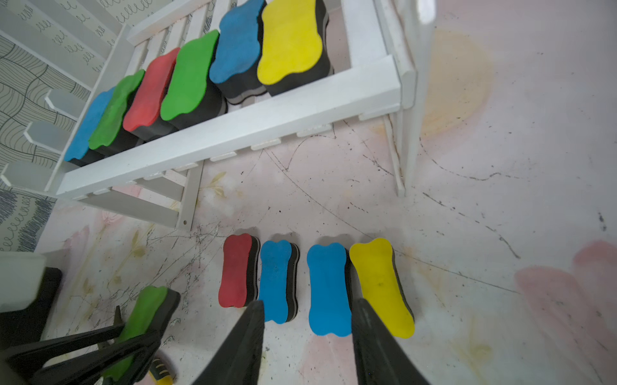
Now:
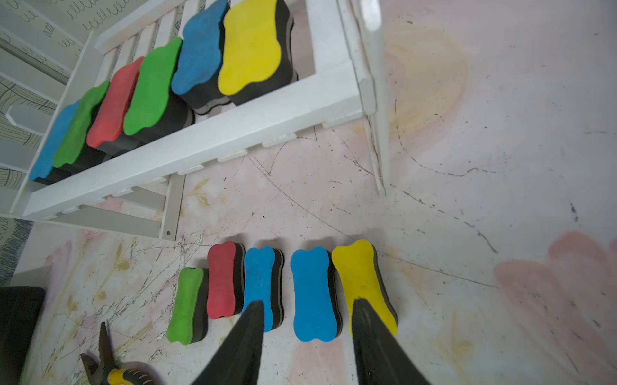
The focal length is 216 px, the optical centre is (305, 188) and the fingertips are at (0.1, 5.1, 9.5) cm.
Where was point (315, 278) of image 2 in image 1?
[331, 273]
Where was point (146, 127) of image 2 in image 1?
[184, 113]
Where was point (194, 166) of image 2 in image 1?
[227, 153]
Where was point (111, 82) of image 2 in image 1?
[146, 71]
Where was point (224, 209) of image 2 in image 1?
[240, 203]
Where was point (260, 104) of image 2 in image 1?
[297, 95]
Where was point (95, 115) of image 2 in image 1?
[131, 101]
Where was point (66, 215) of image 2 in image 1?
[95, 197]
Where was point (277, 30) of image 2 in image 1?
[317, 24]
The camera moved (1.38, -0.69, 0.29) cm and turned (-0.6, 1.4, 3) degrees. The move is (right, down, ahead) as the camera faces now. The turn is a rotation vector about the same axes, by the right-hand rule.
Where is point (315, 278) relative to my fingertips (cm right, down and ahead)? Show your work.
Match in image 1: (331, 273)
Lens distortion: small
Corrected for the turn = (331, 273) rotated by (0.6, -1.4, -3) degrees = (330, 269)
Disparity in x = 330 - 315 = 15 px
Pixels from centre = 330 - 305 = 25 px
Depth = (focal length * move right - pixels from centre * move ahead) / disparity = (216 * 1.38 - 25 * 0.29) / 15 = (298.08 - 7.25) / 15 = 290.83 / 15 = 19.4 cm
Right of the camera ≈ 0.9 cm
Down from the camera ≈ 7.5 cm
Offset = (right, down, depth) - fingertips = (0.9, 7.5, 19.4) - (0.1, 5.1, 9.5) = (0.8, 2.4, 9.9) cm
If I closed now, would that point be between the fingertips? no
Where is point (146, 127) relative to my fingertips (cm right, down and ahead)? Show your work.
Match in image 1: (184, 113)
Lens distortion: small
Corrected for the turn = (184, 113) rotated by (0.6, -1.4, -3) degrees = (173, 116)
Disparity in x = 173 - 146 = 27 px
Pixels from centre = 173 - 305 = -132 px
Depth = (focal length * move right - pixels from centre * move ahead) / disparity = (216 * 1.38 - (-132) * 0.29) / 27 = (298.08 - (-38.28)) / 27 = 336.36 / 27 = 12.5 cm
Right of the camera ≈ -9.2 cm
Down from the camera ≈ -3.3 cm
Offset = (right, down, depth) - fingertips = (-9.2, -3.3, 12.5) - (0.1, 5.1, 9.5) = (-9.3, -8.4, 3.0) cm
If I closed now, would that point be between the fingertips? no
